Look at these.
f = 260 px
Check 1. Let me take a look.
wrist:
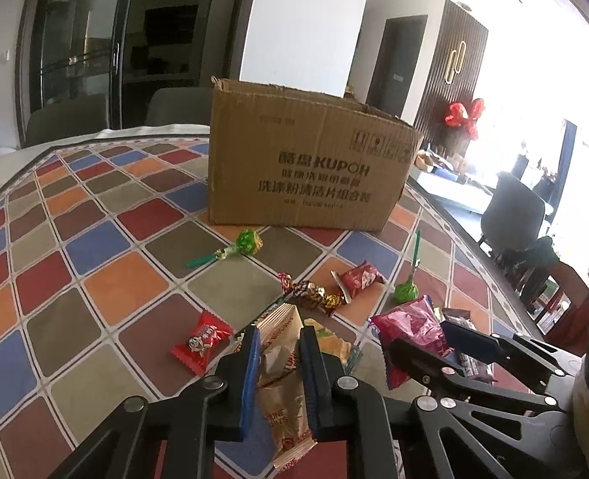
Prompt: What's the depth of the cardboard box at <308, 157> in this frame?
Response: roughly 25.5 cm

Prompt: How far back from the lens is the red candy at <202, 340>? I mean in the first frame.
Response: roughly 16.1 cm

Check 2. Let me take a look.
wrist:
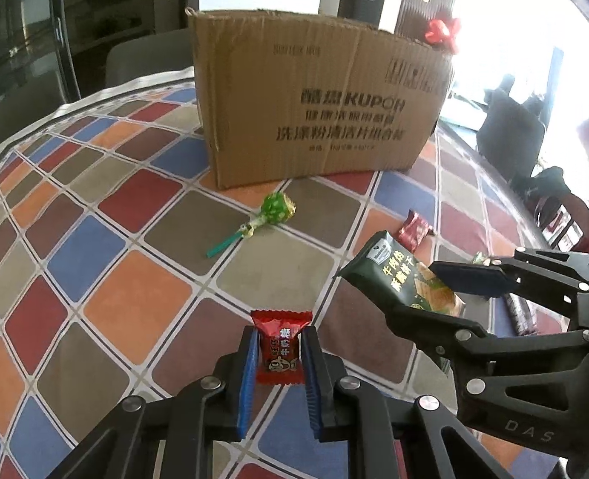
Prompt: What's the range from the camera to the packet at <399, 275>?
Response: roughly 13.6 cm

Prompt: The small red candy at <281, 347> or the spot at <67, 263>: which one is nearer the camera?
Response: the small red candy at <281, 347>

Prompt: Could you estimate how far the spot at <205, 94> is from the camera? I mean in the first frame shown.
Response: roughly 65.1 cm

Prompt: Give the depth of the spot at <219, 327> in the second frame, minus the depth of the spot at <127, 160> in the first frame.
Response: -25.3 cm

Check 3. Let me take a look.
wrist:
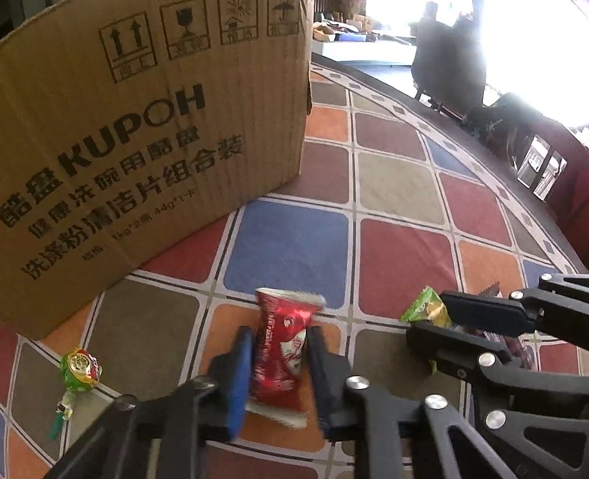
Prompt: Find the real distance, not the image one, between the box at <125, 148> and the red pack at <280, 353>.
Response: roughly 10.7 cm

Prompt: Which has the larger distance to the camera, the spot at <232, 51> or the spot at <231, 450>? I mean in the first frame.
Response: the spot at <232, 51>

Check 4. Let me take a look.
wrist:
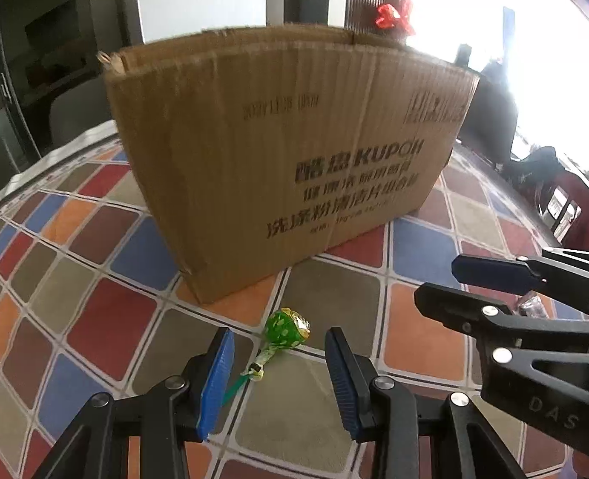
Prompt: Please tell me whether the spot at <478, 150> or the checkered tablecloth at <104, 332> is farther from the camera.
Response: the spot at <478, 150>

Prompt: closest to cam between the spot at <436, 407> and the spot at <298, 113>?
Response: the spot at <436, 407>

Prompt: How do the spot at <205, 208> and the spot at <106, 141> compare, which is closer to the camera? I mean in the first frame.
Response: the spot at <205, 208>

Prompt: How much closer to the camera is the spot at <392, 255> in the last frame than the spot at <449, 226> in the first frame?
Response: 23.2 cm

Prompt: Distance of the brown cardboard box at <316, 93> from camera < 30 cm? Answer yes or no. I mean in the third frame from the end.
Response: yes

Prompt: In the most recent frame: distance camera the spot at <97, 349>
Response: roughly 13.7 cm

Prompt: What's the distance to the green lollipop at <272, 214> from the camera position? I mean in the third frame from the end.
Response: roughly 19.5 cm

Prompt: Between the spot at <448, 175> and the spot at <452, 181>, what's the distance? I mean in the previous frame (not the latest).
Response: roughly 0.7 cm

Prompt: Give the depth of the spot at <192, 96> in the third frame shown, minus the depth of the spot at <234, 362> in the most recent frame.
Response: -5.5 cm

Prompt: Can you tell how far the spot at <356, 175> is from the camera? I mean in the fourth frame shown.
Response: roughly 14.7 cm

